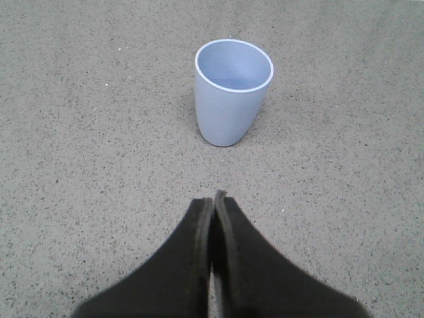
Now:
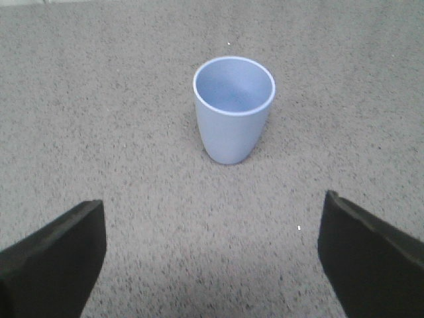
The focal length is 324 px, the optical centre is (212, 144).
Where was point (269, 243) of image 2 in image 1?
[254, 221]
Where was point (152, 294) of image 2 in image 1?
[136, 258]
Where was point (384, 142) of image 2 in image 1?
[371, 139]
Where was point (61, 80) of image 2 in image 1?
[63, 52]
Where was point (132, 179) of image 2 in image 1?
[125, 151]
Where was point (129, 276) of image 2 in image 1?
[114, 239]
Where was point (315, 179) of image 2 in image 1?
[302, 167]
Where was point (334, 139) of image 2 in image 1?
[323, 132]
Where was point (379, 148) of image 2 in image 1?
[365, 144]
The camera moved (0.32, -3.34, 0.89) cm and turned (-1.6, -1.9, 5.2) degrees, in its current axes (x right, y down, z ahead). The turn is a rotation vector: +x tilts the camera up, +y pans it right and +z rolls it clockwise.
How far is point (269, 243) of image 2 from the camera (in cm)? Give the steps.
Same point in image 1: (254, 221)
Lens distortion: small
With the camera's turn undone = (254, 221) rotated by (1.6, 1.9, -5.2) degrees = (271, 207)
Shift in y = 207 − 243 = -36 px
Pixels from centre = 207 − 144 = 63 px
Depth = (focal length × move down − pixels from centre × move ahead) ÷ shift = (324 × (-3.34) − 63 × 0.89) ÷ (-36) = (-1082.16 − 56.07) ÷ (-36) = -1138.23 ÷ (-36) = 31.6 cm
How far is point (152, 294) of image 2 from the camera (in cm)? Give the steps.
Same point in image 1: (136, 258)
Lens distortion: small
With the camera's turn undone = (136, 258) rotated by (1.6, 1.9, -5.2) degrees = (158, 253)
Shift in y = 253 − 294 = -41 px
Pixels from centre = 253 − 144 = 109 px
Depth = (focal length × move down − pixels from centre × move ahead) ÷ shift = (324 × (-3.34) − 109 × 0.89) ÷ (-41) = (-1082.16 − 97.01) ÷ (-41) = -1179.17 ÷ (-41) = 28.8 cm
